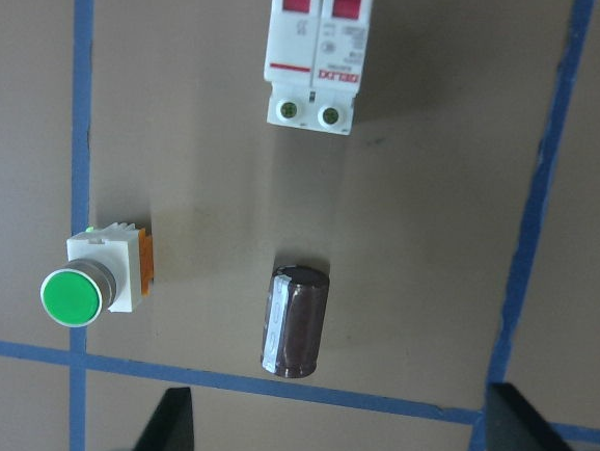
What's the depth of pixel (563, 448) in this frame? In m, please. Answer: 0.111 metres
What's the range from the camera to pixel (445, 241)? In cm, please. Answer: 25.5 centimetres
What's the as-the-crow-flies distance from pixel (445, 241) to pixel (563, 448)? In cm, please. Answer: 15.1 centimetres
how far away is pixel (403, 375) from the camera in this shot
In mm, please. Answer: 274 millimetres
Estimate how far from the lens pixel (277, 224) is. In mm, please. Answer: 260 millimetres
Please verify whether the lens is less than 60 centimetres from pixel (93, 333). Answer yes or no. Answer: yes
